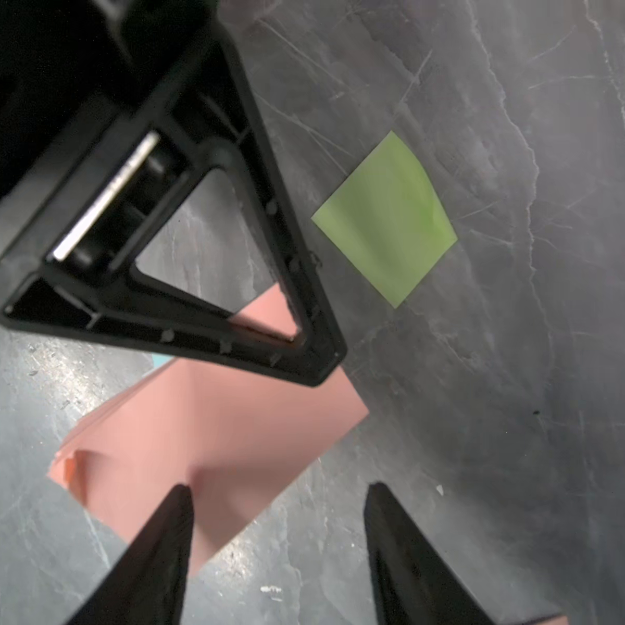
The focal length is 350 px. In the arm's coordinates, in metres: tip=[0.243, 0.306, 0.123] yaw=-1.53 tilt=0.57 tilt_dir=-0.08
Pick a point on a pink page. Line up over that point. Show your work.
Pink page: at (223, 430)
Spot straight below the gripper: (268, 488)
Gap right in the picture ≈ -0.013 m
Gap up in the picture ≈ 0.017 m
Picture right, in the arm's axes = (cos(yaw), sin(yaw)) = (cos(-1.53), sin(-1.53)) = (0.041, -0.999)
Picture up, in the arm's axes = (-sin(yaw), cos(yaw)) = (0.999, 0.041)
Move = gap right × picture right + gap up × picture up = -0.013 × (0.041, -0.999) + 0.017 × (0.999, 0.041) = (0.016, 0.014) m
Target = tip + move = (0.243, 0.306) + (0.016, 0.014) = (0.259, 0.320) m
Length of the move = √(0.016² + 0.014²) = 0.021 m
Lined up already (within 0.02 m)? 0.021 ≥ 0.02, so no
